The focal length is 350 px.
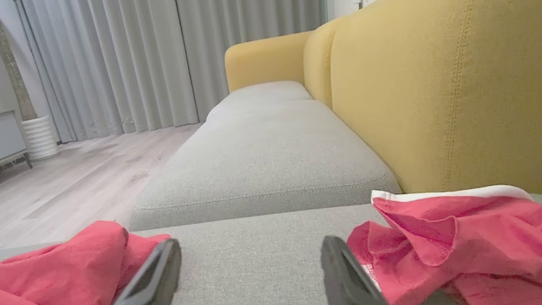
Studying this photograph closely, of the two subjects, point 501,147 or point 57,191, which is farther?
point 57,191

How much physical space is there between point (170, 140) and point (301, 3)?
181.8 centimetres

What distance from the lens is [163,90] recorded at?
382.3 centimetres

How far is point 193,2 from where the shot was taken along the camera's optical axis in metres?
3.630

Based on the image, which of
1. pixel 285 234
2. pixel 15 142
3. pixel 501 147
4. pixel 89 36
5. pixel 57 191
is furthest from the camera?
pixel 89 36

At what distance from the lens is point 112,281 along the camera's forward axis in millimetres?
256

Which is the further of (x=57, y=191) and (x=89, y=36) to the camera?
(x=89, y=36)

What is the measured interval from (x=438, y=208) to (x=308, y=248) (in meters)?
0.127

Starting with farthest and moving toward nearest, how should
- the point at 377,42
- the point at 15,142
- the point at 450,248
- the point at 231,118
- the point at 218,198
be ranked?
1. the point at 15,142
2. the point at 231,118
3. the point at 377,42
4. the point at 218,198
5. the point at 450,248

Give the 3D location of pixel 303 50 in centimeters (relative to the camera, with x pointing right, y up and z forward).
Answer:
(24.0, 74.3, 283.1)

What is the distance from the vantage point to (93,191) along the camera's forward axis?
6.451 ft

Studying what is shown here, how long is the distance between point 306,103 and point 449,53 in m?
0.960

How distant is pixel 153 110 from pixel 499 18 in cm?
369.8

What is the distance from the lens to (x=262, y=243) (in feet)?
1.246

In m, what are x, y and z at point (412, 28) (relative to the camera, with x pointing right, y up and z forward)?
(0.247, 0.212, 0.680)

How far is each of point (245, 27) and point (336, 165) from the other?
3.257m

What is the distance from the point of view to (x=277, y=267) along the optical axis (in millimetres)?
326

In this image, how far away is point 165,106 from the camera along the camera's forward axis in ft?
12.674

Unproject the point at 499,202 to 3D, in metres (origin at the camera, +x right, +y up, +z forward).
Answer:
(0.208, -0.046, 0.326)

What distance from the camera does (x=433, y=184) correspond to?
620 millimetres

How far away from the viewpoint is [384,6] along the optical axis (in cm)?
92.2

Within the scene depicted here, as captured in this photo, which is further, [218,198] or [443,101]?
[218,198]

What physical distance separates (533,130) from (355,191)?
0.908ft
